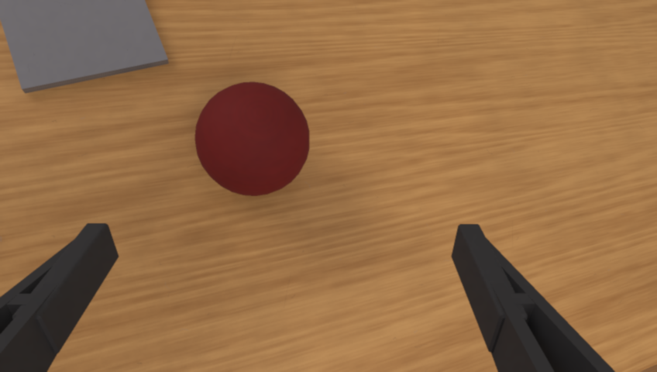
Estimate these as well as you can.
Next, the distance between the ball at (252,139) and the tile at (78,39). Give it in mm. Just the number.

150

Next, the distance between the point at (226,300) and the point at (252,18). Give it in mm. Just the number.

206

Next, the distance between the point at (77,346) and the point at (425,279). Give it in mm. Just the number.

210

Next, the distance between the point at (67,363) and the point at (290,368). Give it in mm. Just the number.

117

How far off is the ball at (252,139) from whoever took this picture in mm? Just the number.

212

